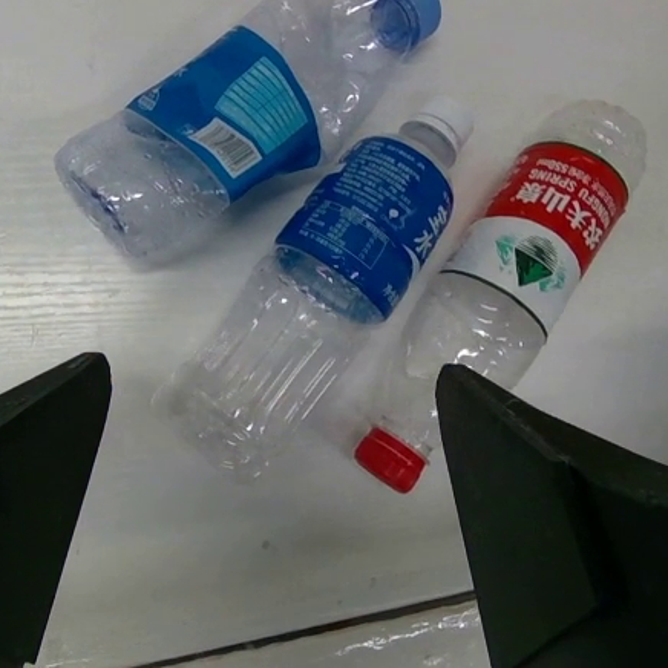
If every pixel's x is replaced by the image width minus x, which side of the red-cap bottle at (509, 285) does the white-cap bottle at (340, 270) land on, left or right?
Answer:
right
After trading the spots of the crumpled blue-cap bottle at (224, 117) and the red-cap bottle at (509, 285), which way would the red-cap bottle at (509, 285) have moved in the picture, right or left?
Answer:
left
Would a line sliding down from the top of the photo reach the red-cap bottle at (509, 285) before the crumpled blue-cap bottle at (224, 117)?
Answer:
no
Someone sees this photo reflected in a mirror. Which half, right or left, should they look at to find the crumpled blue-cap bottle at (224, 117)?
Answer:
right
